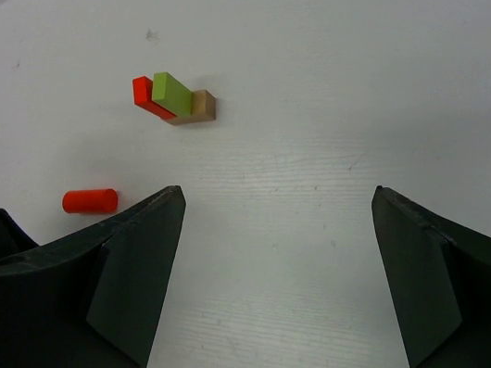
If the image centre were the origin and the x-axis pointed left, would the lime-green block near 170,95's x value be positive or negative?
Positive.

If this image were displayed normally, would the lime-green block near 170,95 show up on the right or left half?
Left.

To slide the red cylinder near 98,200 away from the centre of the photo, which side of it should I push, right or left?
Right.

Does a band rising from the image's bottom edge touch the lime-green block near 170,95 before it touches the red cylinder near 98,200?
No.

In a coordinate system for this image where y increases upward, would the lime-green block near 170,95 get a lower y value than the red cylinder near 98,200?
No.

